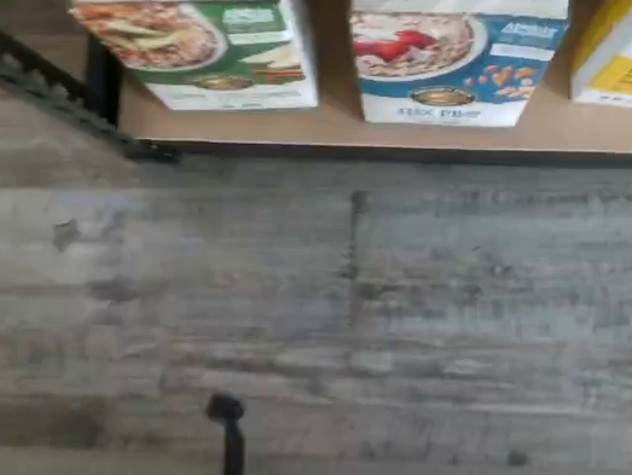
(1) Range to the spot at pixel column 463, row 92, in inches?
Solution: around 20.3 inches
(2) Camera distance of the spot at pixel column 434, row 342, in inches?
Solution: around 26.5 inches
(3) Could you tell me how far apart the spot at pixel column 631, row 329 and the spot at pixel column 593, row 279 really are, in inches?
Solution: around 2.2 inches
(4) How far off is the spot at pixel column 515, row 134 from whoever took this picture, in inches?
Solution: around 23.8 inches
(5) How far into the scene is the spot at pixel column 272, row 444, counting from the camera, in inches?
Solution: around 27.0 inches
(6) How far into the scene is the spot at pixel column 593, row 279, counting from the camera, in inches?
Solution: around 25.9 inches
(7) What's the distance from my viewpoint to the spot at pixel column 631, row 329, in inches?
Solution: around 25.6 inches
